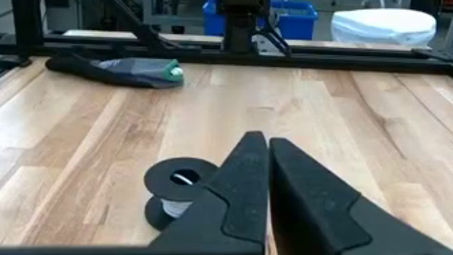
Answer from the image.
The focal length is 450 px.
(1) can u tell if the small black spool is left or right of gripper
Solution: Left
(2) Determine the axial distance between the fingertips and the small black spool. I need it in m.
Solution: 0.233 metres
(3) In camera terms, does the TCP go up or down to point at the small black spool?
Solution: Down
